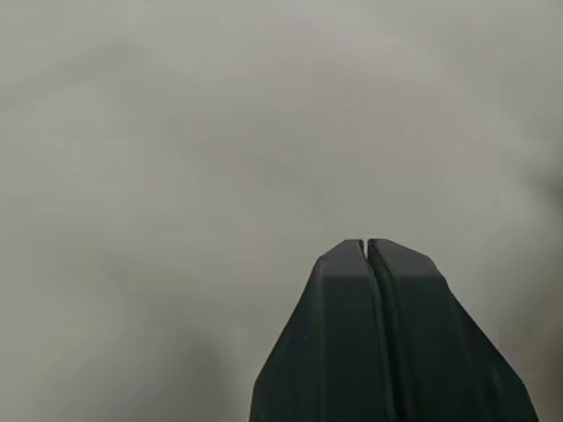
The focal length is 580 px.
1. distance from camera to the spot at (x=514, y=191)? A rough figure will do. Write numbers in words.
Eighteen centimetres
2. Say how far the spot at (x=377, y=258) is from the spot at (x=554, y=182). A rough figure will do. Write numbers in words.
Thirteen centimetres
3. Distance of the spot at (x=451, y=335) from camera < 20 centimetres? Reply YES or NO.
YES
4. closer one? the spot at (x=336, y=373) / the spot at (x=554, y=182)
The spot at (x=336, y=373)
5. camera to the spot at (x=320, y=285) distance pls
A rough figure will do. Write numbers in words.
Seven centimetres
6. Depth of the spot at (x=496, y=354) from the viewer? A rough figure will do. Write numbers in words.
Seven centimetres
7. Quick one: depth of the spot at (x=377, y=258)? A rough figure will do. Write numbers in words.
Eight centimetres
